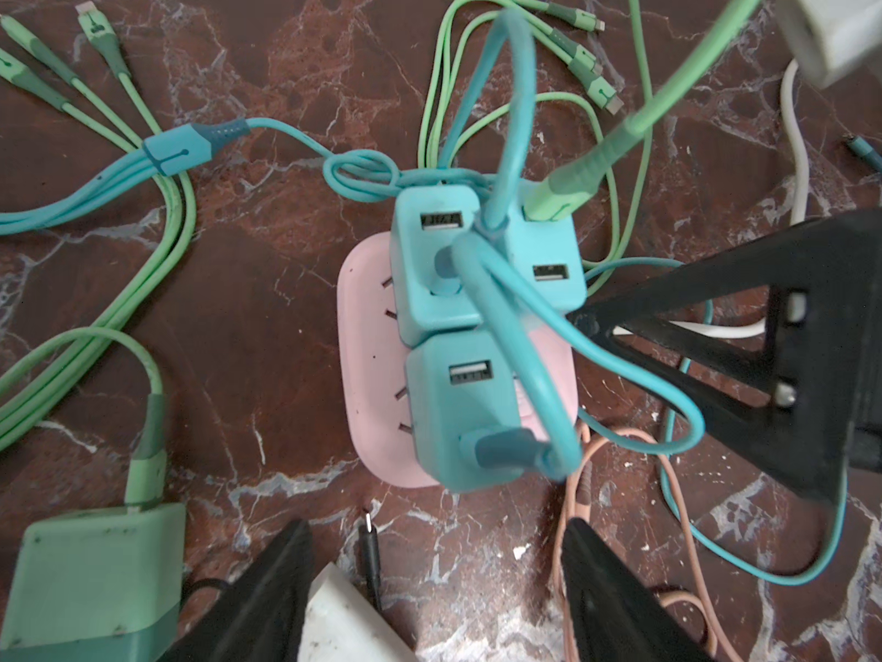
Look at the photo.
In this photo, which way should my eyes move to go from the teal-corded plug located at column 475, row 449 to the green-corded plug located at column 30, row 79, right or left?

left

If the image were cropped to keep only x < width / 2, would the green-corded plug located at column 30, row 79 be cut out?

no

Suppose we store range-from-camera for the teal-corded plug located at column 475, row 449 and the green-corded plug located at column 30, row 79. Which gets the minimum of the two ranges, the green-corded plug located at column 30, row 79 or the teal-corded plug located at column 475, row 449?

the teal-corded plug

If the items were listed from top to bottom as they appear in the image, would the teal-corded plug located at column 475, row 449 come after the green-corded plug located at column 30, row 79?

yes

